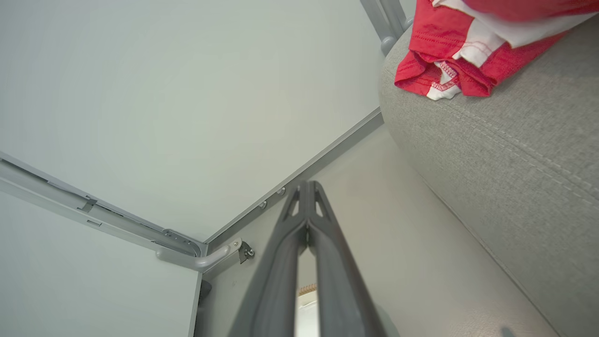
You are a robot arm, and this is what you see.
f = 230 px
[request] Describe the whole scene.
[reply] The view is tilted, with a grey gripper reaching up from the bottom over a pale, smooth floor. On the right is a rounded grey upholstered surface with red and white fabric on it. Pale panels with metal framing fill the left side.
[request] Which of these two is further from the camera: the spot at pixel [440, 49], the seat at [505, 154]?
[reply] the spot at pixel [440, 49]
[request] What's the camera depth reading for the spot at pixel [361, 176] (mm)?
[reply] around 695mm
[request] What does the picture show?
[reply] A grey gripper points over a pale floor, with red and white fabric on a grey padded surface at the right and light panels at the left.
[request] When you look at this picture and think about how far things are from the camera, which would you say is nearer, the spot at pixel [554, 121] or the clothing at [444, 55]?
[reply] the spot at pixel [554, 121]
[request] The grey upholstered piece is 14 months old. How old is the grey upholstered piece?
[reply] It is 14 months old.
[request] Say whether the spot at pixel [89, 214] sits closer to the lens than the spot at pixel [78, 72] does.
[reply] nope
